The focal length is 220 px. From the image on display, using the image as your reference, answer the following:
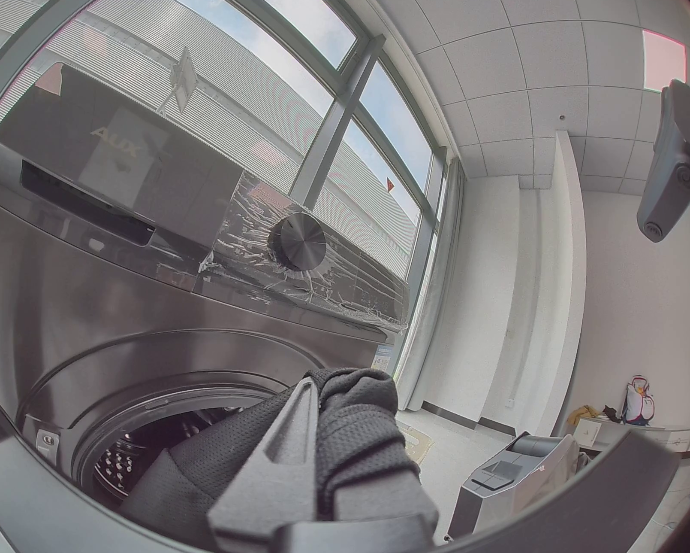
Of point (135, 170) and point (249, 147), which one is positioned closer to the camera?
point (135, 170)

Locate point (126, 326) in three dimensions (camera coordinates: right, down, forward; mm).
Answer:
(-167, 43, 122)

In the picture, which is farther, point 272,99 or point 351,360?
point 272,99

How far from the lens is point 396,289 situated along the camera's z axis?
400mm

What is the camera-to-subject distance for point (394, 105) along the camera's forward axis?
1.57 meters

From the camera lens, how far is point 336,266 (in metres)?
0.28

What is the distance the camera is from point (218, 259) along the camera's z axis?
167 millimetres

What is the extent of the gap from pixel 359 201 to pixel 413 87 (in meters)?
1.41

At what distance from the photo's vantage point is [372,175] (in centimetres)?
147.9

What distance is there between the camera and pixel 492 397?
1894 millimetres

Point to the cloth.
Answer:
(354, 430)

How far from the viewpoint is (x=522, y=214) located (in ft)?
6.97

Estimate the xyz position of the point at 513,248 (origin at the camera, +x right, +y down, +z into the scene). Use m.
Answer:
(1.796, -0.268, 2.061)

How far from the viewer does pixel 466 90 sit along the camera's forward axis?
4.886 ft

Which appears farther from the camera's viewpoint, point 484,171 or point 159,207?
point 484,171

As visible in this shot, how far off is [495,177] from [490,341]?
1.93 meters

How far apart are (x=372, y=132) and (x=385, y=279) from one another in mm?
1396

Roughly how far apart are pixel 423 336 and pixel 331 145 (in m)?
1.75
